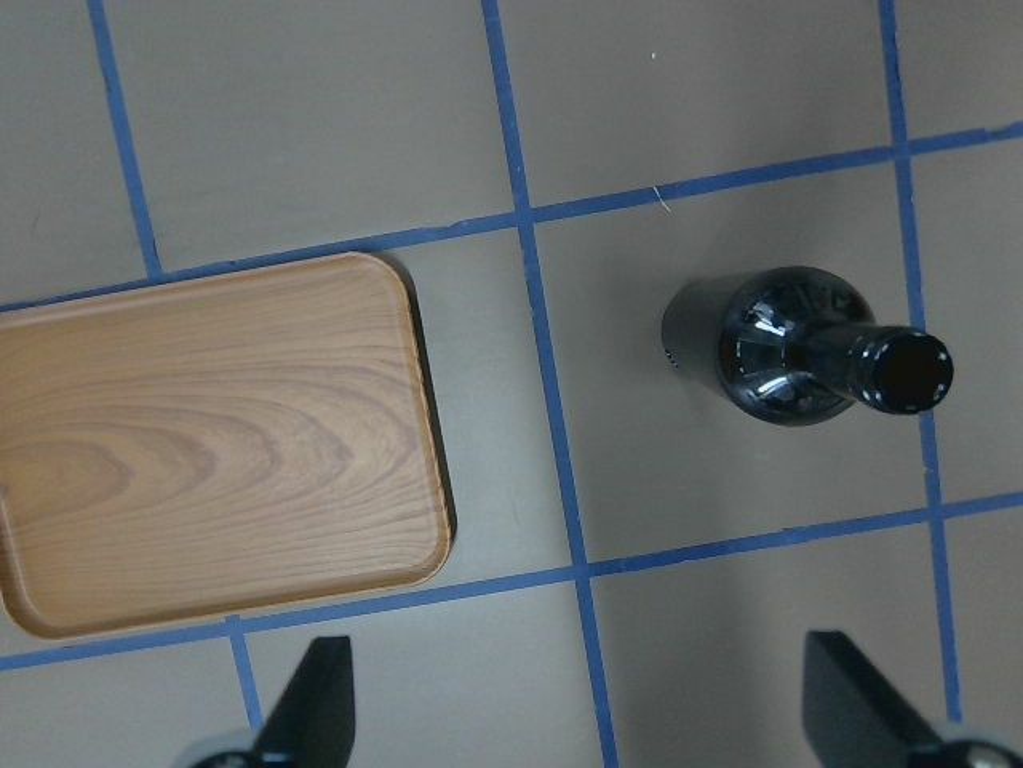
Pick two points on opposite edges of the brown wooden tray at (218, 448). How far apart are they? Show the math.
Physical size ~ 22.4 cm
Edges: (179, 284), (235, 611)
Size in the image = sqrt((235 - 179)**2 + (611 - 284)**2) = 332 px
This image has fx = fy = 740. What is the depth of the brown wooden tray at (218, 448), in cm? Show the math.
Distance = focal length * physical size / size in the image = 740 * 22.4 / 332 = 49.9 cm
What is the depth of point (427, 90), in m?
0.467
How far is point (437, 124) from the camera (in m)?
0.470
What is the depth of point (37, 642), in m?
0.515
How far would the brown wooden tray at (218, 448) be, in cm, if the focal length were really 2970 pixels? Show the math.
Distance = focal length * physical size / size in the image = 2970 * 22.4 / 332 = 200.4 cm
